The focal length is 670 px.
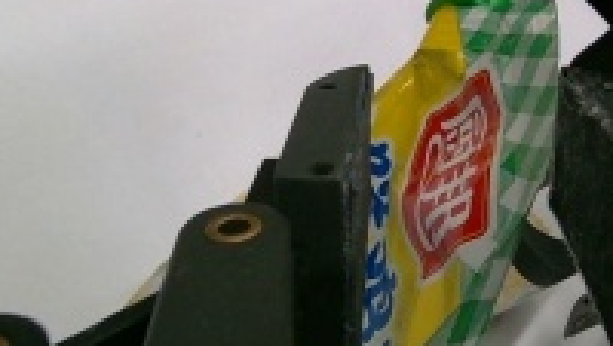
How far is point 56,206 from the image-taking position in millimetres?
280

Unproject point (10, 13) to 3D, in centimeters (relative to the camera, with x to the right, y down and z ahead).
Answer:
(-13.1, -7.2, 31.2)

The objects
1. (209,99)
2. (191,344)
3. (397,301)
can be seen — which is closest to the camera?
(191,344)

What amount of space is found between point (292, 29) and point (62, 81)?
0.432ft

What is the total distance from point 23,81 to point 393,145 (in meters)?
0.205

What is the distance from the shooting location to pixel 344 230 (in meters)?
0.078

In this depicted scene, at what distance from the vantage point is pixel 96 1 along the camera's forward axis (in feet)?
1.100

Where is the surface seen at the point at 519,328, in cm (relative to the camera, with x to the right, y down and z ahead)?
(11.4, 8.3, 35.1)

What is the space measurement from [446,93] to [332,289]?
0.252 ft

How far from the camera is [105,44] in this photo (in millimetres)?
326

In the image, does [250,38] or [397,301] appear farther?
[250,38]

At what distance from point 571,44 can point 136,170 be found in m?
0.371

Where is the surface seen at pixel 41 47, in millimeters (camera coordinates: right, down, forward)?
(-117, -57, 311)

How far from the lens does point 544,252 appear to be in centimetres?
26.6

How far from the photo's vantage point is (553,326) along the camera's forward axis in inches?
14.25

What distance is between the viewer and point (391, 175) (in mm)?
152

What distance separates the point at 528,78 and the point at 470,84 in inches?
1.10

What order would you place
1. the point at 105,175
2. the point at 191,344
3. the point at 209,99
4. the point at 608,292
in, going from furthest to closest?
the point at 209,99
the point at 105,175
the point at 608,292
the point at 191,344

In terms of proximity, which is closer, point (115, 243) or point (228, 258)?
point (228, 258)

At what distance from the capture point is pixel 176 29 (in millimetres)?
348

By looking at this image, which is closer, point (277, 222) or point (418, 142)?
point (277, 222)

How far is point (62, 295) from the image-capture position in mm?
266
